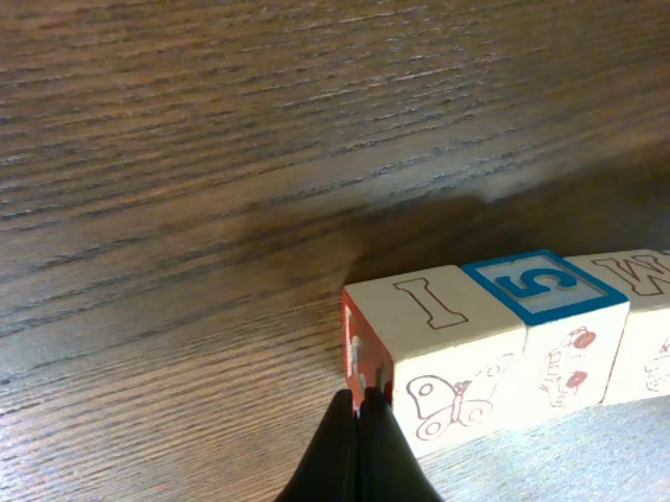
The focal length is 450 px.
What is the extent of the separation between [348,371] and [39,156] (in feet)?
0.262

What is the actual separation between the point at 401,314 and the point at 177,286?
0.155 ft

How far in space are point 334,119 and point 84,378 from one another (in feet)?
0.249

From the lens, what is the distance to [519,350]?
9.0 cm

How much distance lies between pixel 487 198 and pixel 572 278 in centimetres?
2.8

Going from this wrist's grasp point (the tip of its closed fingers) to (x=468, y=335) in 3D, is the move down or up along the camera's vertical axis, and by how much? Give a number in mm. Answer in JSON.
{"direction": "up", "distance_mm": 17}

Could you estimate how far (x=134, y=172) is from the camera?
0.086m

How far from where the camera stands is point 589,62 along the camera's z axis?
0.348ft

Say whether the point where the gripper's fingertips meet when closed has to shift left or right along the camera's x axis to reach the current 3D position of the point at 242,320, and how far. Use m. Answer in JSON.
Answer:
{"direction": "left", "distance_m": 0.026}

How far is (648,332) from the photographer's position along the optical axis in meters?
0.097

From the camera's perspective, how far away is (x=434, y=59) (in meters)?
0.094

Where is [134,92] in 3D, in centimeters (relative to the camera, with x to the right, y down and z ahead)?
(-3.5, -2.8, 8.1)

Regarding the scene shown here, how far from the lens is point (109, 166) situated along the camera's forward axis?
0.276ft

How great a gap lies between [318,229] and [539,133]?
0.198ft

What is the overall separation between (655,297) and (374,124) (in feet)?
0.248

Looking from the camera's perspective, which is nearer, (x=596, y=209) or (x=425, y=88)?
(x=425, y=88)

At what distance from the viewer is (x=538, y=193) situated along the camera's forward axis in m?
0.117

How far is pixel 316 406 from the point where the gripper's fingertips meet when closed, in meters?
0.030

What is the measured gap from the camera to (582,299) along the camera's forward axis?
96 mm

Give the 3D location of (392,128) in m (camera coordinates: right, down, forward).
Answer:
(0.013, -0.026, 0.098)

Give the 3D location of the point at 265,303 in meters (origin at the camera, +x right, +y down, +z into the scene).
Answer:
(-0.016, 0.012, 0.105)

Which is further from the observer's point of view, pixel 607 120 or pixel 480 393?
pixel 607 120

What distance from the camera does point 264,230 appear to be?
0.321 feet

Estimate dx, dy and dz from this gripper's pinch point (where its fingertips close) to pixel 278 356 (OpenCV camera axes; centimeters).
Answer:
(-1.9, -0.8, 1.7)
